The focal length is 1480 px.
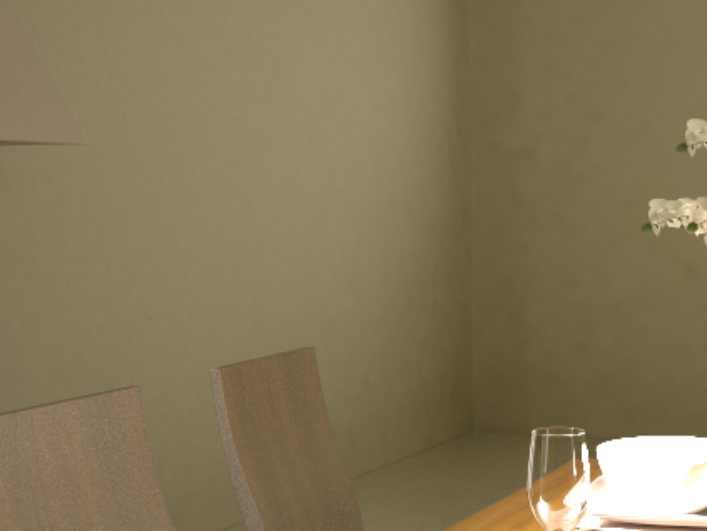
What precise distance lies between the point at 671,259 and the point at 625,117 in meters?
0.76

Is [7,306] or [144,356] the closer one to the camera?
[7,306]

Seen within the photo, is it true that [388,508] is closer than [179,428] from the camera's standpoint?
No

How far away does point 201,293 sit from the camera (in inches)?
221

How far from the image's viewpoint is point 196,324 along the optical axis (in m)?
5.60

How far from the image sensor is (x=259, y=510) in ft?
8.12

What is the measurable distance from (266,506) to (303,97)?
3952 mm

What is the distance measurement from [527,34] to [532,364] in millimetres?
1741

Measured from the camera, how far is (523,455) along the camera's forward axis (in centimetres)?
725

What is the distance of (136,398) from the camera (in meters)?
2.27

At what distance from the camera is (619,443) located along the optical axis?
2.37 m

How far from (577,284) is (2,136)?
4.38 meters

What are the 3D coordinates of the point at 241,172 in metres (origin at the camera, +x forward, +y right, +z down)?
(5.86, -0.43, -0.36)

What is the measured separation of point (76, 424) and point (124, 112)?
317 cm

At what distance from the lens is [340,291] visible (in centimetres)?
660

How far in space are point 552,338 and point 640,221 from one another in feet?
2.58

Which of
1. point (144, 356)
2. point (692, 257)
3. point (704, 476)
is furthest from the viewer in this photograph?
point (692, 257)

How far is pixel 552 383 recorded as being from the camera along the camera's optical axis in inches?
305

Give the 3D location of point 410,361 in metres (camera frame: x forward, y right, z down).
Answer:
(7.26, 0.28, 0.47)

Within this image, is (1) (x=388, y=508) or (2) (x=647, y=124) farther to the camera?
(2) (x=647, y=124)

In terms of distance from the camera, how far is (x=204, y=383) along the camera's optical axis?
5651 mm

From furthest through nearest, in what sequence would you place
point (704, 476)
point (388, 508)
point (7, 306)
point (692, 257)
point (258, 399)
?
1. point (692, 257)
2. point (388, 508)
3. point (7, 306)
4. point (258, 399)
5. point (704, 476)

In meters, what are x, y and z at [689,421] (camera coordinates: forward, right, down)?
(7.43, 1.71, 0.80)
